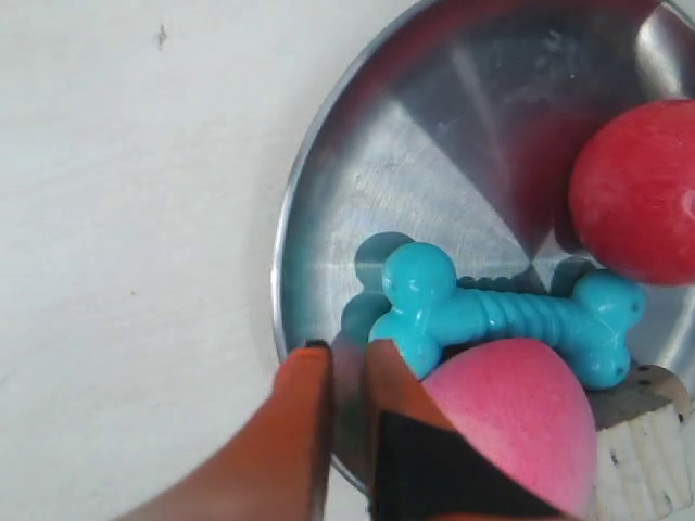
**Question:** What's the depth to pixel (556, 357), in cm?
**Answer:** 20.4 centimetres

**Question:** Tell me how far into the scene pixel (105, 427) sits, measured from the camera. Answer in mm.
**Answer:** 205 millimetres

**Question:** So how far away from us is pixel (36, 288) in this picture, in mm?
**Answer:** 190 millimetres

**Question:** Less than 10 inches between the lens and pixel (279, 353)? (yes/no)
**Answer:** yes

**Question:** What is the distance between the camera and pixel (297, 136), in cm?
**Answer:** 20.9 centimetres

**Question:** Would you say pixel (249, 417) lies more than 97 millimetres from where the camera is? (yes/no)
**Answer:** yes

